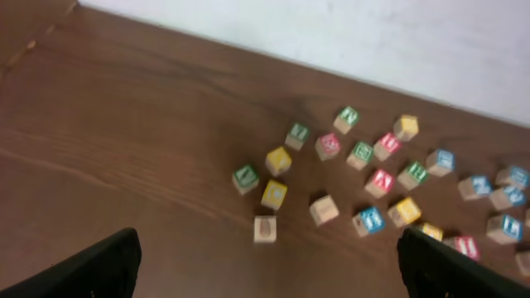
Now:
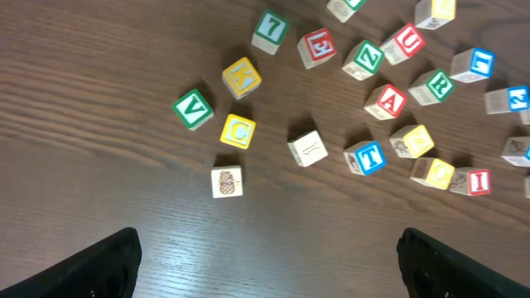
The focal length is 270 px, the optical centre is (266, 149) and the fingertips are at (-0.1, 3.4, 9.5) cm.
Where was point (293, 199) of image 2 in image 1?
[314, 253]
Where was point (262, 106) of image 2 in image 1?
[290, 182]
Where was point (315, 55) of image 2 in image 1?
[327, 149]
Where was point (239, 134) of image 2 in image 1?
[275, 195]
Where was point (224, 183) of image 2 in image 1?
[263, 228]
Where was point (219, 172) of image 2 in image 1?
[260, 219]
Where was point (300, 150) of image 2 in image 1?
[318, 209]
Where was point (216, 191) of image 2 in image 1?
[257, 234]
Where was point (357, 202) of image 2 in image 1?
[366, 261]
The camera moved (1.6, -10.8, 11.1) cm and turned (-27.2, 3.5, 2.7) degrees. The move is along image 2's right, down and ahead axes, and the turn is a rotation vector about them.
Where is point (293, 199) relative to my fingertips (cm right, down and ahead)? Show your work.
Same point in image 1: (314, 253)
Lens distortion: small
Corrected for the turn = (314, 253) rotated by (27.2, -3.5, -2.7) degrees = (296, 118)
Disparity in y = 118 - 199 = -81 px
Pixels from centre = 118 - 149 = -31 px
Depth = (focal length * move down - pixels from centre * move ahead) / disparity = (270 * (-10.8) - (-31) * 11.1) / (-81) = (-2916 - (-344.1)) / (-81) = -2571.9 / (-81) = 31.8 cm
Right of the camera = (x - centre x) * depth / focal length = (293 - 266) * 31.8 / 270 = 3.2 cm
Down from the camera = (y - centre y) * depth / focal length = (199 - 149) * 31.8 / 270 = 5.9 cm
Offset = (right, down, depth) - fingertips = (3.2, 5.9, 31.8) - (-0.1, 3.4, 9.5) = (3.3, 2.5, 22.3) cm
If I closed now, would that point be between the fingertips? no
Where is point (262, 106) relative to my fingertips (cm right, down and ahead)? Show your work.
Same point in image 1: (290, 182)
Lens distortion: small
Corrected for the turn = (290, 182) rotated by (27.2, -3.5, -2.7) degrees = (272, 49)
Disparity in y = 49 - 106 = -57 px
Pixels from centre = 49 - 149 = -100 px
Depth = (focal length * move down - pixels from centre * move ahead) / disparity = (270 * (-10.8) - (-100) * 11.1) / (-57) = (-2916 - (-1110)) / (-57) = -1806 / (-57) = 31.7 cm
Right of the camera = (x - centre x) * depth / focal length = (262 - 266) * 31.7 / 270 = -0.5 cm
Down from the camera = (y - centre y) * depth / focal length = (106 - 149) * 31.7 / 270 = -5.0 cm
Offset = (right, down, depth) - fingertips = (-0.5, -5.0, 31.7) - (-0.1, 3.4, 9.5) = (-0.4, -8.4, 22.2) cm
If I closed now, would that point be between the fingertips? no
